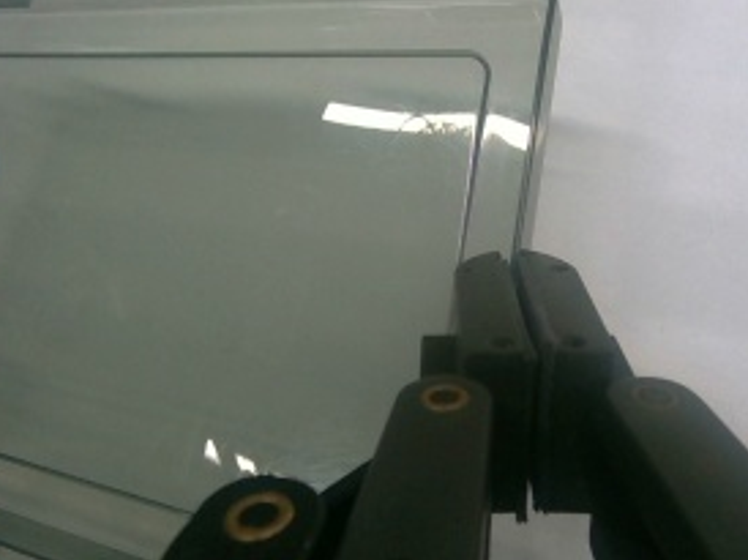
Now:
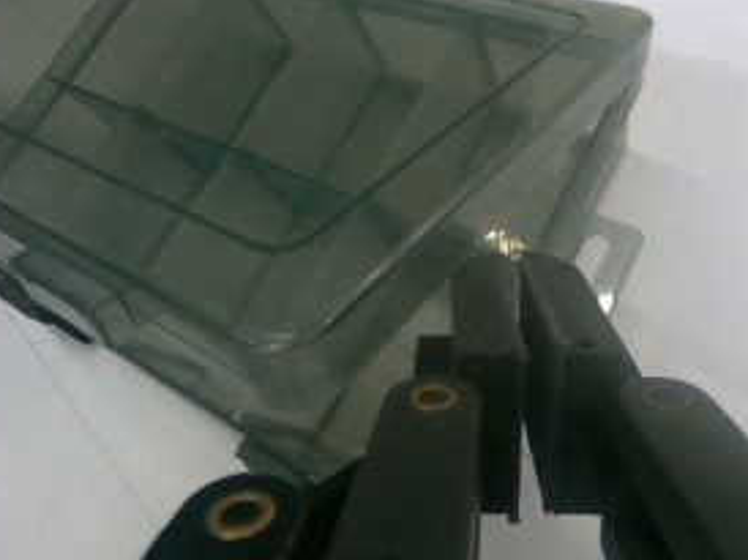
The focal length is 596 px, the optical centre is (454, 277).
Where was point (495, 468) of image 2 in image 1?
on the gripper
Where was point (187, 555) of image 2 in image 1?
on the gripper
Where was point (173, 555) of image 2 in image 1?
on the gripper
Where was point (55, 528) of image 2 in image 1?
out of view
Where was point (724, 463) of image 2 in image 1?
on the gripper
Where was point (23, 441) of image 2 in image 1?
out of view
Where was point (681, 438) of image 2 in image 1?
on the gripper
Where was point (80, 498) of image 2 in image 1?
out of view
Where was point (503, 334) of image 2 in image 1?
on the gripper
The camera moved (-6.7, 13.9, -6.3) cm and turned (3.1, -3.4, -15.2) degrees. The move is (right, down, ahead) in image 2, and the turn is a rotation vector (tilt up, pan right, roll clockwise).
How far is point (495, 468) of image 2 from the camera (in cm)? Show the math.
Match in image 1: it moves with the camera, so can't triangulate
Depth by eye: about 8.0 cm
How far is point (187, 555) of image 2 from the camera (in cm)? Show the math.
Match in image 1: it moves with the camera, so can't triangulate
Depth by eye: about 5.2 cm
